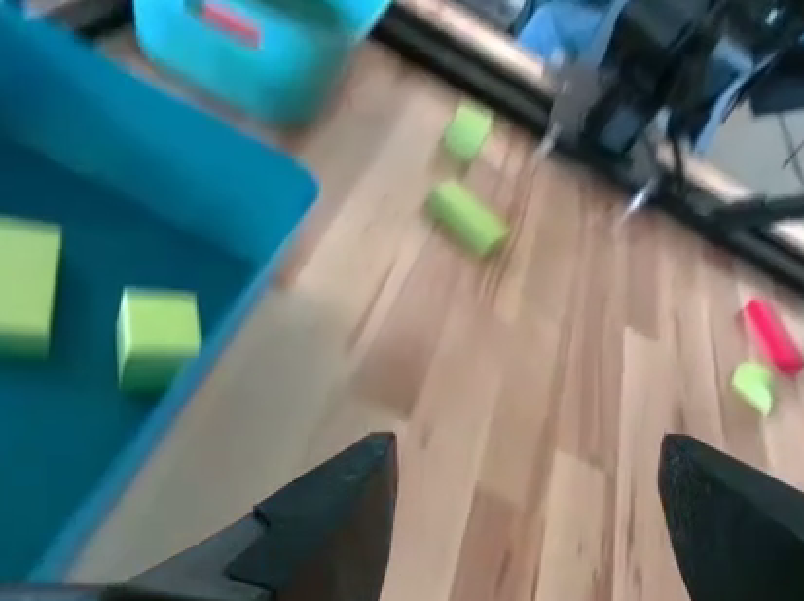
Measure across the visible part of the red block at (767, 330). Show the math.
Physical size ≈ 8.0 cm
Opposite edges: (749, 301), (794, 374)
Apparent size = √((794 - 749)² + (374 - 301)²) = 86 px
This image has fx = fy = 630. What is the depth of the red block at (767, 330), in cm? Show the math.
Depth = focal length × physical size / apparent size = 630 × 8.0 / 86 = 58.6 cm
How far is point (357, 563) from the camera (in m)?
0.082
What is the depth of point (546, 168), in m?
0.585
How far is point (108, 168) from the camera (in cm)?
33.1
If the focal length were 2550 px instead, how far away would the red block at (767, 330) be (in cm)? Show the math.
Depth = focal length × physical size / apparent size = 2550 × 8.0 / 86 = 237.2 cm
